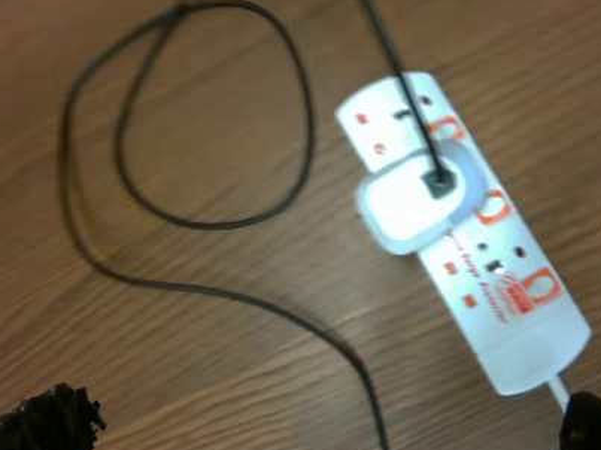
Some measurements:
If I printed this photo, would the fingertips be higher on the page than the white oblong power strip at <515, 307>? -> no
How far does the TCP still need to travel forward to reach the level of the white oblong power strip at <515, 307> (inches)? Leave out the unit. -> 6.6
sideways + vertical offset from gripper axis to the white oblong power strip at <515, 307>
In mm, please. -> 106 right, 82 down
